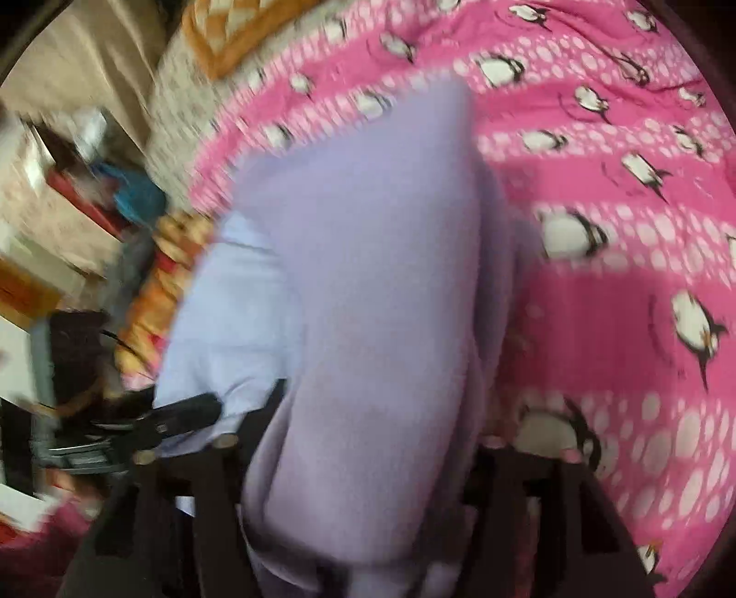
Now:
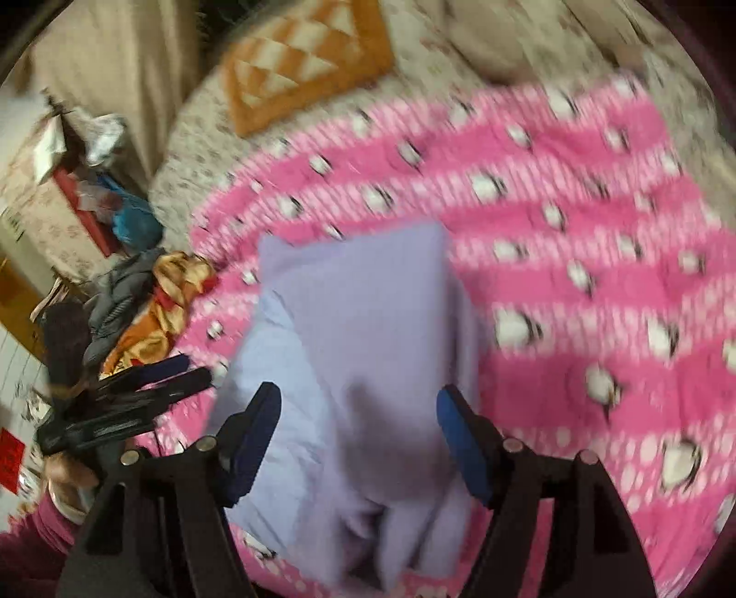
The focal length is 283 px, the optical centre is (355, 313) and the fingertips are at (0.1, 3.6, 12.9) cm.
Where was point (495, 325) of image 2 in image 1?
[540, 230]
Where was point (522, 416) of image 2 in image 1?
[591, 369]
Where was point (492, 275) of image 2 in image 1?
[527, 165]
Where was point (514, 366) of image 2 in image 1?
[574, 289]
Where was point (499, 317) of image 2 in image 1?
[544, 218]
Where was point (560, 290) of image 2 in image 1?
[619, 186]
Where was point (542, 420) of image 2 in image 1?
[620, 376]
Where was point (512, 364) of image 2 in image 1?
[570, 283]
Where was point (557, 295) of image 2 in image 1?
[616, 192]
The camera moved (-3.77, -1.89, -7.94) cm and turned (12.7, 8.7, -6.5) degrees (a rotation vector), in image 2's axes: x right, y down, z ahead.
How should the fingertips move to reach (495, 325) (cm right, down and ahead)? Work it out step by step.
Match in image 1: (540, 230)
Lens distortion: too large to triangulate
Estimated depth ~ 26.3 cm
Right of the camera ~ 14.2 cm
Down from the camera ~ 1.2 cm
Offset = (right, down, depth) - fingertips = (14.2, 1.2, 26.3) - (0.1, 3.6, 12.9) = (14.1, -2.4, 13.4) cm
Between the fingers? no
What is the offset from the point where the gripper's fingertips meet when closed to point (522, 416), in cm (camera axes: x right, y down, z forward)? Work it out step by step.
Match in image 1: (591, 369)
Lens distortion: too large to triangulate
Estimated depth ~ 18.9 cm
Right of the camera ~ 13.5 cm
Down from the camera ~ 8.3 cm
Offset = (right, down, depth) - fingertips = (13.5, 8.3, 18.9) - (0.1, 3.6, 12.9) = (13.4, 4.7, 6.0) cm
Between the fingers? no
